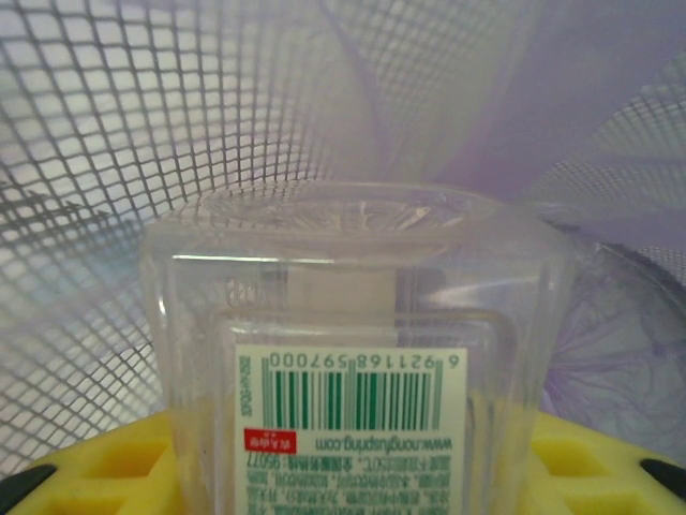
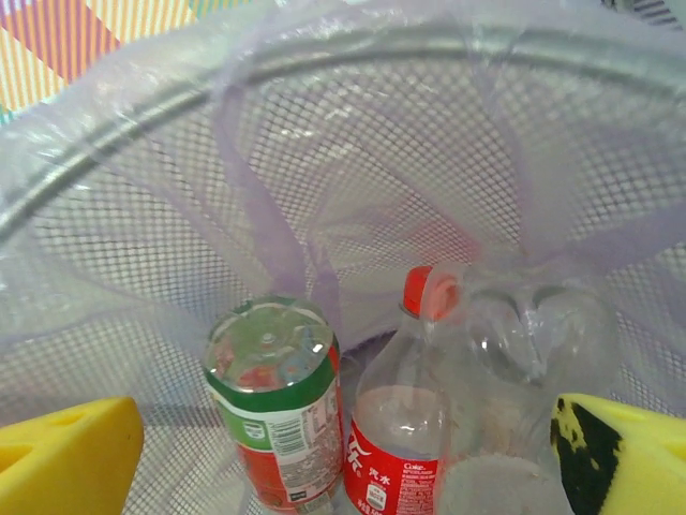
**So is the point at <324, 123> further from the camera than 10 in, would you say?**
no

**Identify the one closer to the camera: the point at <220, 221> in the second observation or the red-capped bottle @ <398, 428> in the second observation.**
the point at <220, 221> in the second observation

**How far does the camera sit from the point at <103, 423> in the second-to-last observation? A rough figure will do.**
around 8 in

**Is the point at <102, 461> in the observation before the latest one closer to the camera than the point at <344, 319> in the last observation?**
yes

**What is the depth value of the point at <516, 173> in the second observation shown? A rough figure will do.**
around 5 in

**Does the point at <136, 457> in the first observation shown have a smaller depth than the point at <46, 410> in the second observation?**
yes

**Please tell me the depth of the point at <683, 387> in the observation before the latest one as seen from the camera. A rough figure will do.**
around 9 in

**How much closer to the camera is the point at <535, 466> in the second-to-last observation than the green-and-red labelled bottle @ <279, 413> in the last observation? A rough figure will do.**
5 in

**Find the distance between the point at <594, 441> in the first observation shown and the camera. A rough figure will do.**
around 3 in

